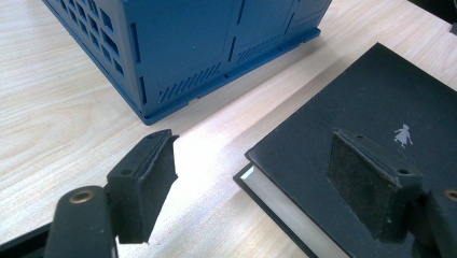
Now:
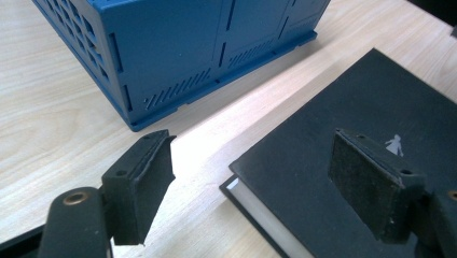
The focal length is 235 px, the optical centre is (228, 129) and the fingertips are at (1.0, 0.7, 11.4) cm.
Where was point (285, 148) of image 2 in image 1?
[298, 137]
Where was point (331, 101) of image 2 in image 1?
[340, 92]
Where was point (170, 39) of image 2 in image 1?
[186, 31]
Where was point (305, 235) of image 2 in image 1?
[322, 220]
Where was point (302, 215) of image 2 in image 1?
[318, 200]
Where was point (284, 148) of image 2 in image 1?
[298, 136]
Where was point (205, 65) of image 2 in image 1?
[216, 59]
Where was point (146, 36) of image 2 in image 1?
[163, 27]
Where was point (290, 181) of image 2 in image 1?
[305, 167]
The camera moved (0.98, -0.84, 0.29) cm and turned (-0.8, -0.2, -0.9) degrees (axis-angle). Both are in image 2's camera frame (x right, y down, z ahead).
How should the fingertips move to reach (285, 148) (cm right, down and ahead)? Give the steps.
Match in image 1: (298, 137)
Lens distortion: small
Without the rotation = (298, 137) rotated by (0.8, 0.2, 0.9) degrees = (299, 135)
Shift in x = 299 − 285 = 14 px
Pixels from centre = 299 − 228 = 71 px
Depth = (focal length × move right − pixels from centre × move ahead) / shift = (235 × 0.98 − 71 × 0.29) / 14 = (230.3 − 20.59) / 14 = 209.71 / 14 = 15.0 cm
Right of the camera = (x − centre x) × depth / focal length = (285 − 228) × 15.0 / 235 = 3.6 cm
Down from the camera = (y − centre y) × depth / focal length = (148 − 129) × 15.0 / 235 = 1.2 cm
From the fingertips = (right, down, depth) − fingertips = (3.6, 1.2, 15.0) − (1.0, 0.7, 11.4) = (2.6, 0.5, 3.6) cm
Between the fingers? no
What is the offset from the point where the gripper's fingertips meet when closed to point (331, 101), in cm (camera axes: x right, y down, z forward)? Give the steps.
Match in image 1: (340, 92)
Lens distortion: small
Without the rotation = (340, 92) rotated by (0.8, 0.2, 0.9) degrees = (342, 90)
Shift in x = 342 − 331 = 11 px
Pixels from centre = 342 − 228 = 114 px
Depth = (focal length × move right − pixels from centre × move ahead) / shift = (235 × 0.98 − 114 × 0.29) / 11 = (230.3 − 33.06) / 11 = 197.24 / 11 = 17.9 cm
Right of the camera = (x − centre x) × depth / focal length = (331 − 228) × 17.9 / 235 = 7.8 cm
Down from the camera = (y − centre y) × depth / focal length = (101 − 129) × 17.9 / 235 = -2.1 cm
From the fingertips = (right, down, depth) − fingertips = (7.8, -2.1, 17.9) − (1.0, 0.7, 11.4) = (6.8, -2.8, 6.5) cm
Between the fingers? no
